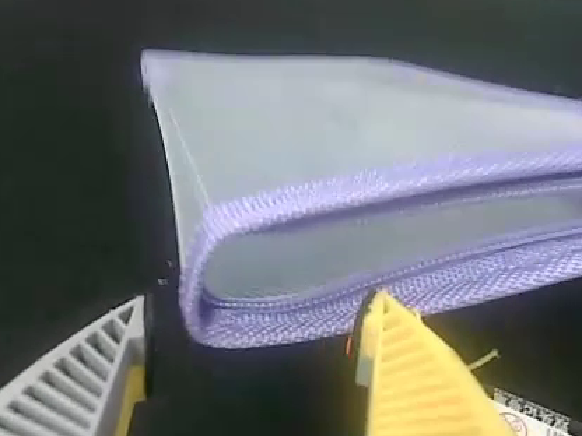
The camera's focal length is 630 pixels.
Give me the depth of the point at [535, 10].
Its depth is about 354 mm.
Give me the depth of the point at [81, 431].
Its depth is about 91 mm.
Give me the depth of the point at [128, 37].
Its depth is about 329 mm.
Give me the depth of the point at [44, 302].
Its depth is about 238 mm.
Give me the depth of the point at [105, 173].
Its depth is about 284 mm.
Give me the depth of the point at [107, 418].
Its depth is about 98 mm.
